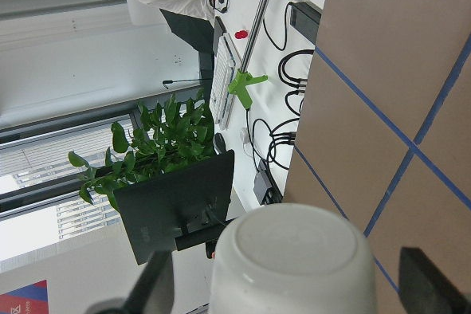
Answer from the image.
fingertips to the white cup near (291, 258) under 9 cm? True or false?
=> true
